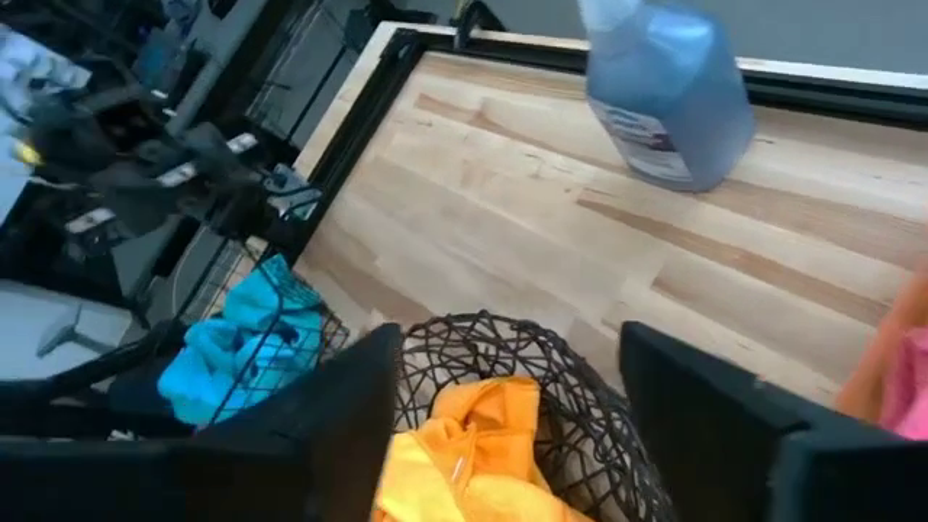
Gripper-frame vertical error to the orange towel seen at (461, 476)? Give it in cm.
22.7 cm down.
Straight-line distance, gripper fingertips to the pink towel seen at (904, 412)? Give it in cm.
It's 30.1 cm.
Determine if the end effector, advanced 41 cm along its pointing direction, would still be short of the orange towel seen at (461, 476). Return a boolean.
False
I need to center on the orange towel seen at (461, 476). Shift left or right?
Looks like left.
